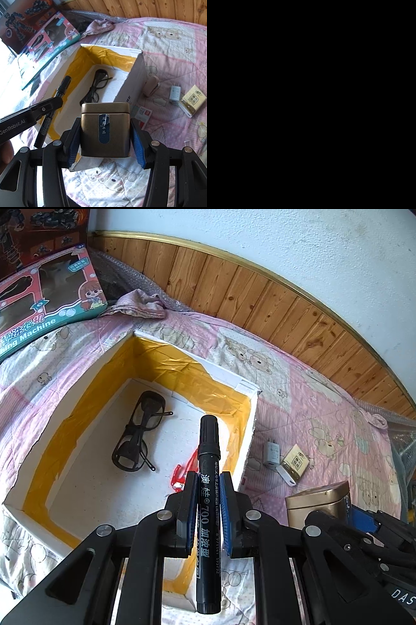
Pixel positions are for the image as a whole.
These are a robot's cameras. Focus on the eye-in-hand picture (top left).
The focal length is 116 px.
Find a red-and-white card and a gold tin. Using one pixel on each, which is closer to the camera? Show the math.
Red-and-white card: pixel (142, 115), depth ≈ 28.9 cm
Gold tin: pixel (105, 128), depth ≈ 10.1 cm
Depths: 10.1 < 28.9
Closer to the camera: gold tin
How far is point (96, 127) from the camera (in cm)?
10.2
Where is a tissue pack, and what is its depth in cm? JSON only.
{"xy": [194, 98], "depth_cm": 23.6}
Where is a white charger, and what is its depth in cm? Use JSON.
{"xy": [175, 93], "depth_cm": 27.4}
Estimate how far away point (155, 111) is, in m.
0.292
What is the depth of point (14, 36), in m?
0.563
